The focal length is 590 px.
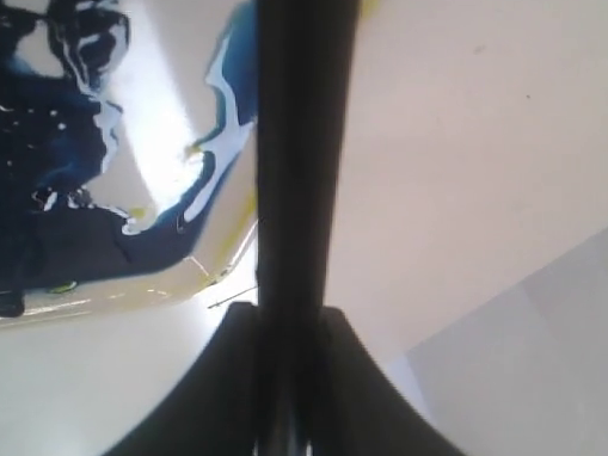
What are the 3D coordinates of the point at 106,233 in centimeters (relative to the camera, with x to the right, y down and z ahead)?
(-6.3, 0.2, 18.8)

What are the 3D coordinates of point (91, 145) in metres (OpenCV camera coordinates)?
(-0.054, -0.021, 0.149)

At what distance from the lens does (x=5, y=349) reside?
0.237 metres

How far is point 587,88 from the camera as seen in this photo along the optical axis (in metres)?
0.227

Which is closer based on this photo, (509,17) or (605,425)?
(509,17)

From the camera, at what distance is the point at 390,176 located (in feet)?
0.755

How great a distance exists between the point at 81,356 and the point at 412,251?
175mm

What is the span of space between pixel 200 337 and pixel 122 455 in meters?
0.245

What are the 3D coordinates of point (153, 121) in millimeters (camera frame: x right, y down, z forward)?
(-39, -27, 150)

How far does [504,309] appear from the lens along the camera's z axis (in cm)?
55.6

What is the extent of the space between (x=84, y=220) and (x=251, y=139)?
56 mm

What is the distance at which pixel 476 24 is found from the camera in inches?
6.56

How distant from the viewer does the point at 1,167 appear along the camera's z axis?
144 mm

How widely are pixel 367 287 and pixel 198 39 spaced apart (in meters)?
0.233

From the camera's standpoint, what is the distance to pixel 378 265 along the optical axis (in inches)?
12.58

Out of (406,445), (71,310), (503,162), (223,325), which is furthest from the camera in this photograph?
(503,162)

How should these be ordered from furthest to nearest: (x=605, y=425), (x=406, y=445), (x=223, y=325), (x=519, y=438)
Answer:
(x=519, y=438) → (x=605, y=425) → (x=223, y=325) → (x=406, y=445)

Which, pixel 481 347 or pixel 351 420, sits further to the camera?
pixel 481 347

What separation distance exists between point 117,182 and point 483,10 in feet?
0.368

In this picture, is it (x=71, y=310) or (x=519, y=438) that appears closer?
(x=71, y=310)

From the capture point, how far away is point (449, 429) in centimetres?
62.1

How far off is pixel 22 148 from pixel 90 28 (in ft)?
0.128

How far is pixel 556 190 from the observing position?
0.317 metres
